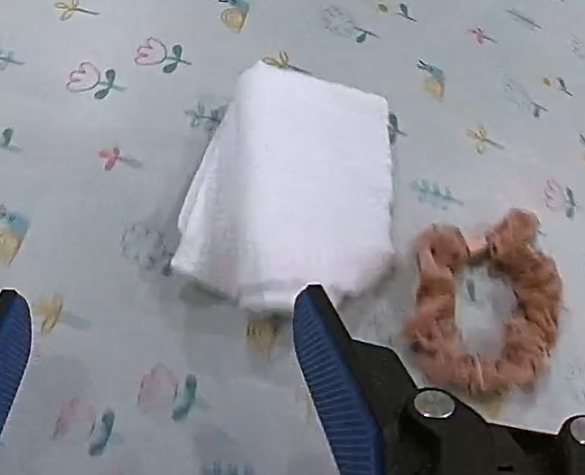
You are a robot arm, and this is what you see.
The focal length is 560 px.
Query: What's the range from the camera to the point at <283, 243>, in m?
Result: 0.176 m from the camera.
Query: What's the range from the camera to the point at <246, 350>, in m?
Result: 0.192 m from the camera.
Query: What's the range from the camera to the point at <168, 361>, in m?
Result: 0.184 m from the camera.
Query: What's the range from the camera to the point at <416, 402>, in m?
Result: 0.088 m from the camera.
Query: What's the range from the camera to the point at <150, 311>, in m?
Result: 0.188 m from the camera.
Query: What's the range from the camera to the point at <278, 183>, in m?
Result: 0.185 m from the camera.
